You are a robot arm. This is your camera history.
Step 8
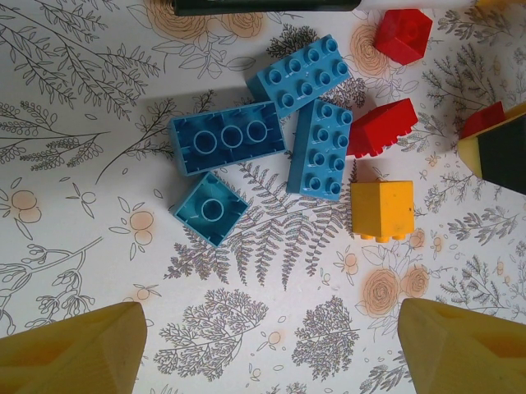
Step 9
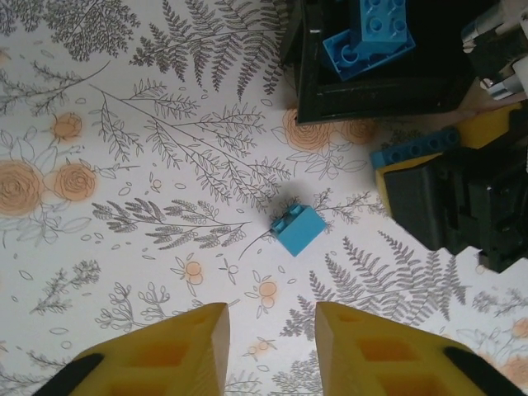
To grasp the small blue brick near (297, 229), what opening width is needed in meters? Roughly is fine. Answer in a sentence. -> It measures about 0.03 m.
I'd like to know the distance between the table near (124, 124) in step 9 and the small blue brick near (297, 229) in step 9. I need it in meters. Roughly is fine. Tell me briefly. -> About 0.15 m apart.
